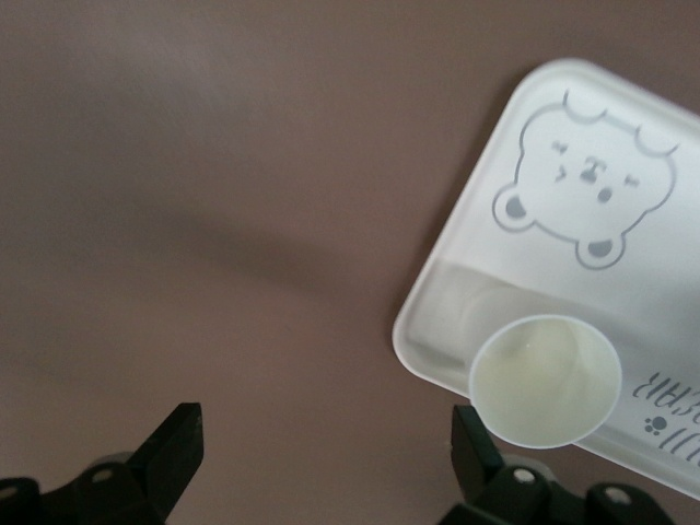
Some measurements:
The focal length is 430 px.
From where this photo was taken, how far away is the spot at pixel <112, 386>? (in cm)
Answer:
33.3 cm
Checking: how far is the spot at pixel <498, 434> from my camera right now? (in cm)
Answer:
23.1 cm
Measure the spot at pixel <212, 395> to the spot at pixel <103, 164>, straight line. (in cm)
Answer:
18.6 cm
